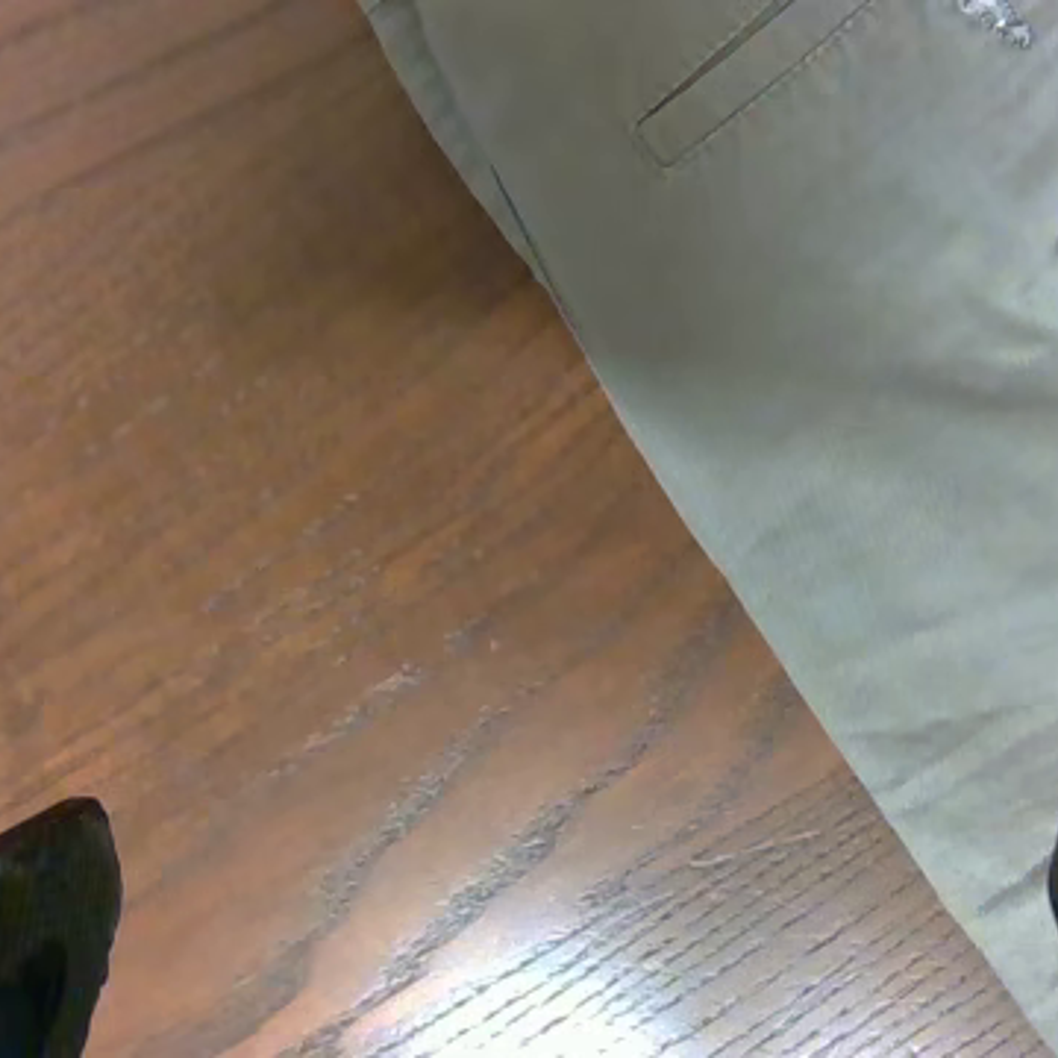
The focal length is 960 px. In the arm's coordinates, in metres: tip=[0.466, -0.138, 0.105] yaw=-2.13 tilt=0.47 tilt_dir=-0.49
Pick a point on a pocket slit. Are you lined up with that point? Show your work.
Pocket slit: at (733, 72)
Going straight down, the gripper lands at: (596, 709)
Gap right in the image ≈ 0.028 m
Gap up in the image ≈ 0.129 m
Image right, in the arm's axes = (cos(yaw), sin(yaw)) = (cos(-2.13), sin(-2.13)) = (-0.531, -0.848)
Image up, in the arm's axes = (-sin(yaw), cos(yaw)) = (0.848, -0.531)
Move = gap right * image right + gap up * image up = 0.028 * (-0.531, -0.848) + 0.129 * (0.848, -0.531) = (0.095, -0.092) m
Goal = tip + move = (0.466, -0.138) + (0.095, -0.092) = (0.561, -0.230) m
Distance to move = sqrt(0.095^2 + (-0.092)^2) = 0.132 m
Lined up (within 0.02 m)? 0.132 >= 0.02, so no
